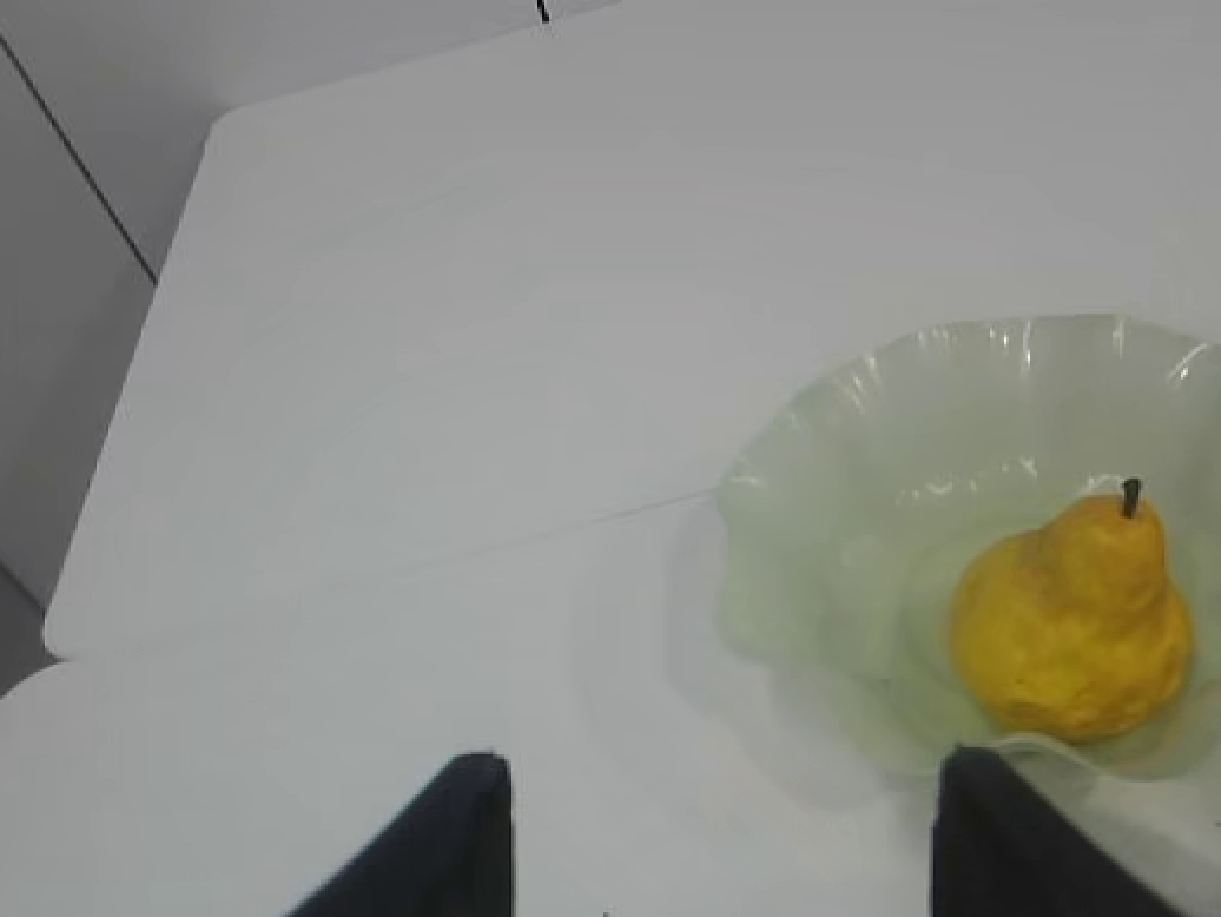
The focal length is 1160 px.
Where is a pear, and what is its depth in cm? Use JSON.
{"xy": [1071, 618], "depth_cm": 34.7}
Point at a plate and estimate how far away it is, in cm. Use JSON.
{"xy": [816, 475], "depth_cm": 45.6}
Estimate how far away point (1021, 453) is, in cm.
47.1
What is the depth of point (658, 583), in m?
0.479
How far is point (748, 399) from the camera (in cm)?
55.3
